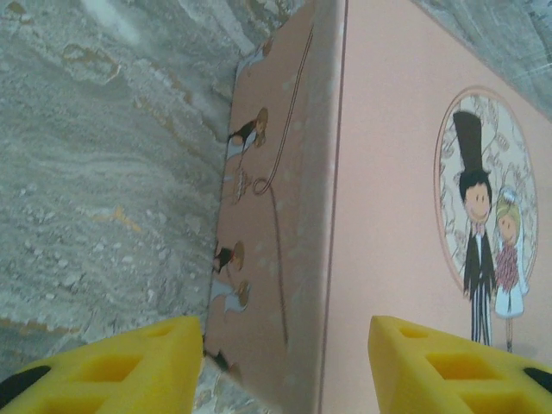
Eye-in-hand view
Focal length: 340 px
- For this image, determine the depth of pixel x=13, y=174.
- 12.8 cm
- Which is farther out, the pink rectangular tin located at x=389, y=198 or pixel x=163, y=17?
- Pixel x=163, y=17
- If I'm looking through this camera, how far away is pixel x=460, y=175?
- 15.4 cm
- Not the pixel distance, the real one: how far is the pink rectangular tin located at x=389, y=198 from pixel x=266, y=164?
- 5.1 cm
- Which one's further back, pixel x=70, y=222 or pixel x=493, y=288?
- Pixel x=493, y=288
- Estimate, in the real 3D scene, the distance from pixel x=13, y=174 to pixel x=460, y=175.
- 18.7 cm
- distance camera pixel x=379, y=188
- 12.2 cm
